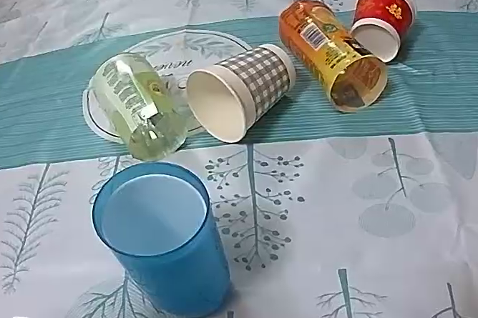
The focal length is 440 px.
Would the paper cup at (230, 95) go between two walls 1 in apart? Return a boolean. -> False
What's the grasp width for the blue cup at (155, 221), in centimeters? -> About 6.4 cm
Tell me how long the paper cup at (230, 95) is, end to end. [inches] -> About 4.6 in
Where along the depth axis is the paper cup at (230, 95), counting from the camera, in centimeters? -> About 40.7 cm
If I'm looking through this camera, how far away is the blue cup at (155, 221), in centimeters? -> About 26.8 cm
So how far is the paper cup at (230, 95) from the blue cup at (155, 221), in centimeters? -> About 18.5 cm
